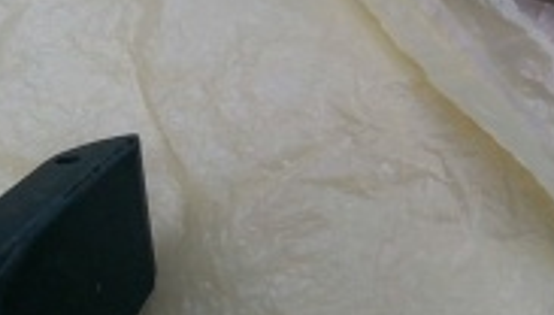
Operator: Which one is more in the foreground, the surface at column 4, row 31 or the surface at column 322, row 180?
Robot: surface at column 322, row 180
Operator: what is distance of the surface at column 286, row 95 to the camera
Report lengths in centimetres.
Robot: 12
Operator: Estimate depth: the surface at column 277, row 171. Report lengths in centimetres.
Robot: 11
Operator: Please give distance of the surface at column 273, row 219 from the surface at column 146, row 74. Report lengths in centimetres.
Robot: 4
Operator: How much is the distance from the surface at column 510, row 119 to the surface at column 4, row 31? Report lengths in centimetres.
Robot: 9
Operator: From where this photo was taken, how far away is the surface at column 510, row 119? Report lengths in centimetres.
Robot: 10
Operator: What's the range from the camera to the surface at column 273, row 219? Report lengths in centimetres.
Robot: 11
Operator: What distance is the surface at column 146, row 74 from the camera at? Report lengths in centimetres.
Robot: 12
